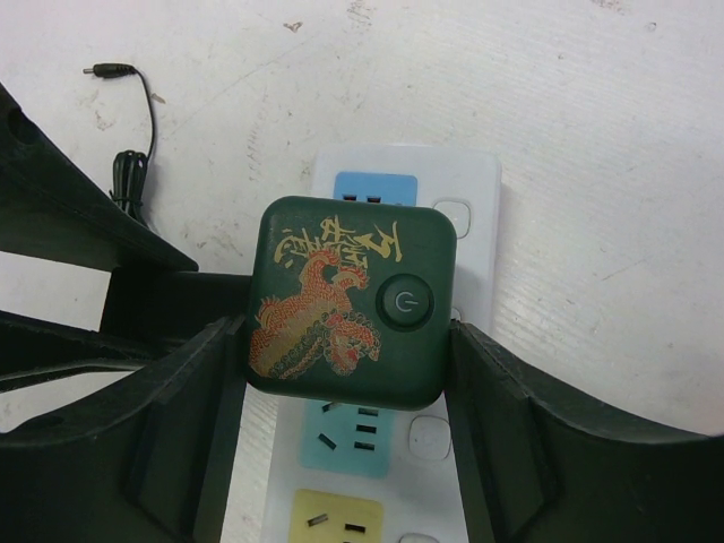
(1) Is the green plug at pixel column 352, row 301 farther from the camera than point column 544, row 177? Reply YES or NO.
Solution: NO
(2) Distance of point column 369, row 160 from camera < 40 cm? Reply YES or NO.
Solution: YES
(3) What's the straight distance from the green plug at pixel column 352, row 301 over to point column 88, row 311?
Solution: about 211 mm
